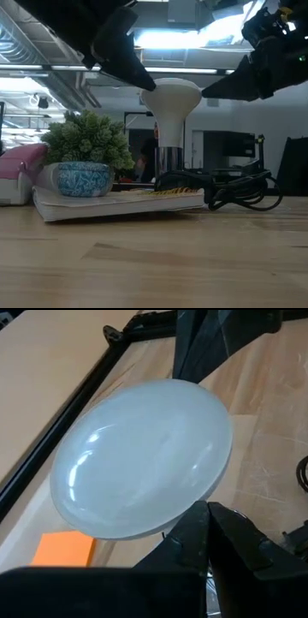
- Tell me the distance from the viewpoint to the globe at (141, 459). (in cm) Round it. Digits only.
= 13
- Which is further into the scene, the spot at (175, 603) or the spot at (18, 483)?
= spot at (18, 483)
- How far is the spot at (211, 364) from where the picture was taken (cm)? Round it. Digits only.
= 15
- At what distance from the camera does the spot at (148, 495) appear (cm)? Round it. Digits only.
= 12
